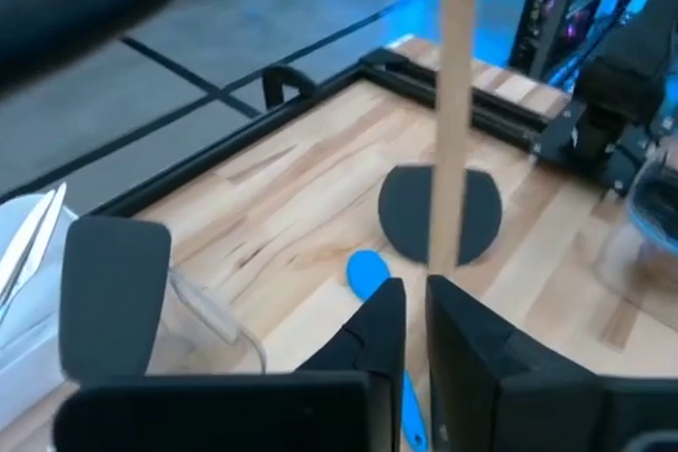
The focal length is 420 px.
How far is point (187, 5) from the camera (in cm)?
295.8
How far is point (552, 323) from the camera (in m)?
0.401
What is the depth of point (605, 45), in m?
0.449
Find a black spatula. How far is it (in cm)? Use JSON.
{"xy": [116, 247], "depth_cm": 29.6}
